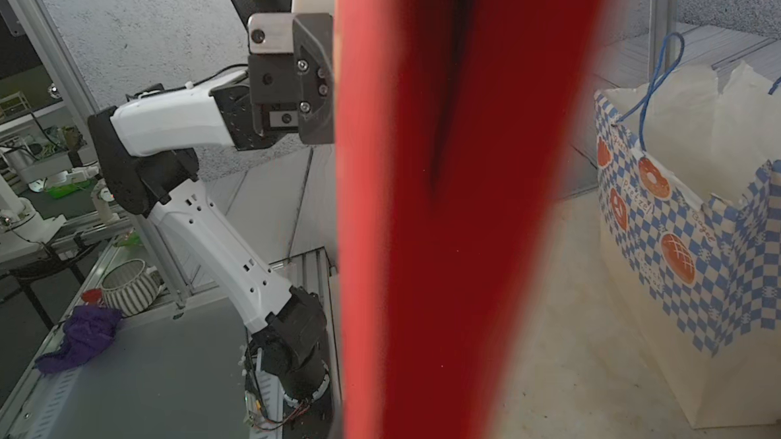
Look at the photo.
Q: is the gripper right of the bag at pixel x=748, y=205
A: Nope
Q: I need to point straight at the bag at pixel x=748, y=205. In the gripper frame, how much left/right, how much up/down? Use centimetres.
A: 30.2 to the right; 10.4 down
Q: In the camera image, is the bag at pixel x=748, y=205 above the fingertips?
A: Yep
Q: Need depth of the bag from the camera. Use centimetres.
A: 35.6
